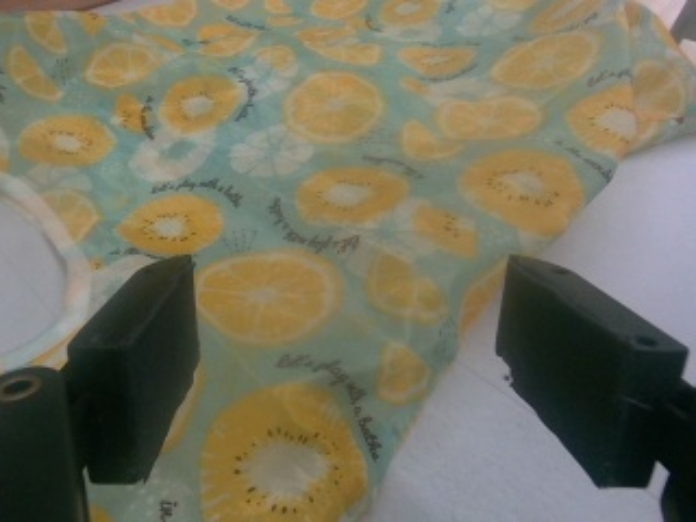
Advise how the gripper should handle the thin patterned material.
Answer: Pinch an edge gently and lift slowly.
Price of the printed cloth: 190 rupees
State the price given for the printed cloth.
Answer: 190 rupees
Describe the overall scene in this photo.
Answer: A thin, pale green cloth printed with yellow fruit slices and dark cursive writing is spread over a white surface. Two black gripper jaws reach in from the lower left and right, and part of a pale ring shape shows at the left edge.
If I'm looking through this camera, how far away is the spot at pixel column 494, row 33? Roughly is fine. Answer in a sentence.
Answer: Seen from the camera, the spot at pixel column 494, row 33 lies at a depth of 308 millimeters.
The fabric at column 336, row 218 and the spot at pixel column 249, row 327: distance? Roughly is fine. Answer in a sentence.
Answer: The distance of the fabric at column 336, row 218 from the spot at pixel column 249, row 327 is about 58 millimeters.
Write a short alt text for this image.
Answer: Black gripper jaws over a light green cloth with a yellow fruit-slice print on a white surface.
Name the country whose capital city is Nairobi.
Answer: Kenya
